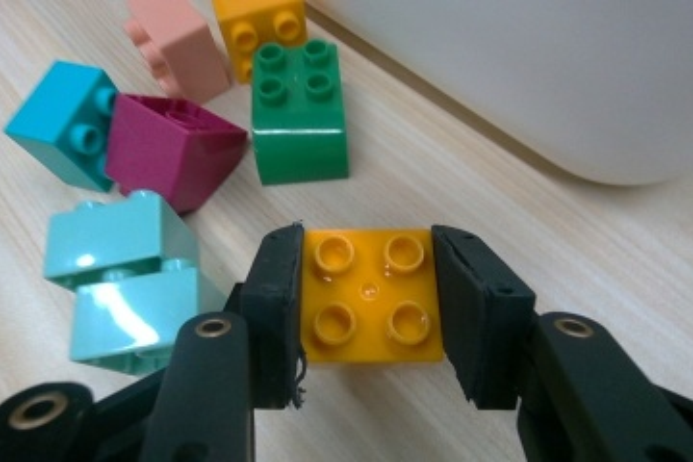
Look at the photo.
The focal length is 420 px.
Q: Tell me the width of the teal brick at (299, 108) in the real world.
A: 3.0 centimeters
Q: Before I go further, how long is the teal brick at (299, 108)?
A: 4.8 centimeters
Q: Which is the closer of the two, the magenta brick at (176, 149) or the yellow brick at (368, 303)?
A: the yellow brick
